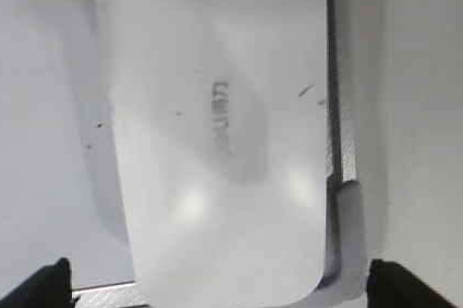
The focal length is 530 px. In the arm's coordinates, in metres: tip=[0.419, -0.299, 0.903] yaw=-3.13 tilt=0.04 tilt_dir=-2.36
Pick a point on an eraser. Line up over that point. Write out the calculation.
Eraser: at (220, 131)
Where the gripper would land: (210, 218)
Gap right in the image ~ 0.002 m
Gap up in the image ~ 0.028 m
Image right, in the arm's axes = (cos(yaw), sin(yaw)) = (cos(-3.13), sin(-3.13)) = (-1.000, -0.012)
Image up, in the arm's axes = (-sin(yaw), cos(yaw)) = (0.012, -1.000)
Move = gap right * image right + gap up * image up = 0.002 * (-1.000, -0.012) + 0.028 * (0.012, -1.000) = (-0.002, -0.028) m
New position = tip + move = (0.419, -0.299) + (-0.002, -0.028) = (0.417, -0.327) m
Distance to move = sqrt((-0.002)**2 + (-0.028)**2) = 0.028 m
Lined up to begin with (within 0.02 m)? 0.028 >= 0.02, so no
